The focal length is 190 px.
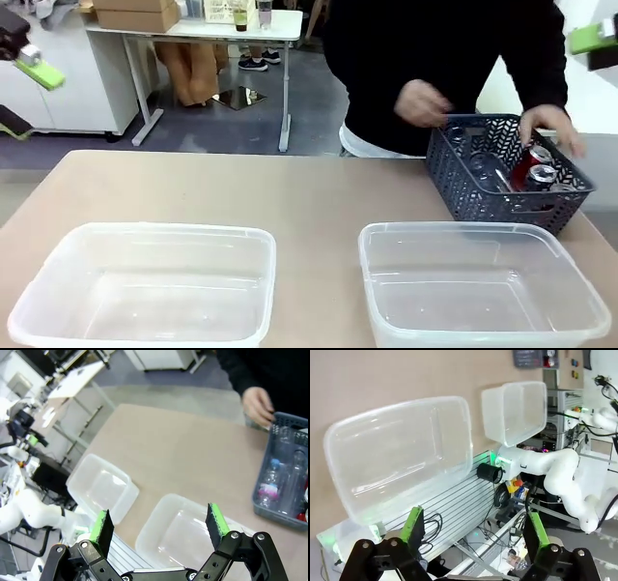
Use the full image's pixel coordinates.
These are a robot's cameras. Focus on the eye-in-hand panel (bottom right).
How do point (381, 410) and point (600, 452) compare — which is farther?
point (600, 452)

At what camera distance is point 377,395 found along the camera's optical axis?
14.87 inches

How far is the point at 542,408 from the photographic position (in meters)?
0.76

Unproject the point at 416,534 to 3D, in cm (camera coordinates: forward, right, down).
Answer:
(11.7, -3.2, 4.6)

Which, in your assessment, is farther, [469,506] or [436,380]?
[469,506]

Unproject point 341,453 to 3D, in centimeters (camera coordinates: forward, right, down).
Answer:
(35.3, -27.1, -2.7)

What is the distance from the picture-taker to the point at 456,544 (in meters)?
0.91

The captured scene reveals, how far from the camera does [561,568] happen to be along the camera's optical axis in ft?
0.29

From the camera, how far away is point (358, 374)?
1.087 feet

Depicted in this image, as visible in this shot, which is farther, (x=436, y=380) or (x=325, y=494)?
(x=436, y=380)

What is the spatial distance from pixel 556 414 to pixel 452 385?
4.649ft

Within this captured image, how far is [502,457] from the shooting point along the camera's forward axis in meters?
0.94

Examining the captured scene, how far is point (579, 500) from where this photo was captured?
738 millimetres

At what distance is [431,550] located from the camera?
81.3 centimetres

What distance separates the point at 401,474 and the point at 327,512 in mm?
221

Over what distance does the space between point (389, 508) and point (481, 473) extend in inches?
20.26

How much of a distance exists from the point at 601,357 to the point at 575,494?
2.98 meters
